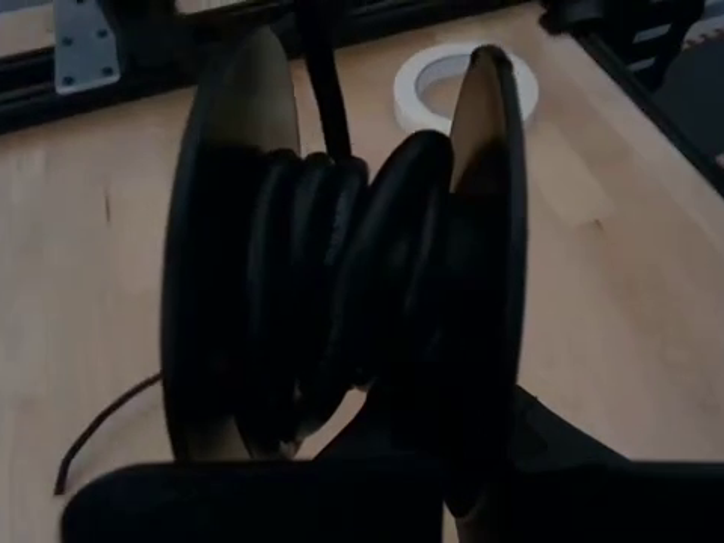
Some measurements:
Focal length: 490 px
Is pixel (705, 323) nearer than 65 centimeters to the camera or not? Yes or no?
Yes.
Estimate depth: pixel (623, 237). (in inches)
Depth: 12.4 inches.
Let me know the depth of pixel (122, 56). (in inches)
16.7 inches from the camera.
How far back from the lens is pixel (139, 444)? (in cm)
Close to 27.9 centimeters.
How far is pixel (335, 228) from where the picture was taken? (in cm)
About 8.6 centimeters.
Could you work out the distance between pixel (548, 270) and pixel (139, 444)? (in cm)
26.5 centimeters
